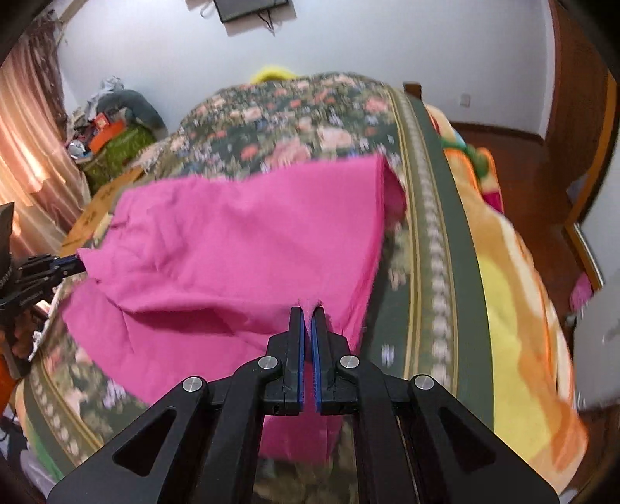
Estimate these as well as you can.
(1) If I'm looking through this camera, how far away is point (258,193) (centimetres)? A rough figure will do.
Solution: Maybe 21cm.
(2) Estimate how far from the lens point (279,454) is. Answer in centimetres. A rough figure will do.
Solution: Maybe 10cm.
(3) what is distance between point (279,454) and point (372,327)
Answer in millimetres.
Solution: Straight line: 104mm.
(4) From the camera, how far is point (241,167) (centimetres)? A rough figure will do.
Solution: About 32cm from the camera.
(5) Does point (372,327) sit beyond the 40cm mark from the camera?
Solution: no
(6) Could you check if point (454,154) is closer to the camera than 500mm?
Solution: yes
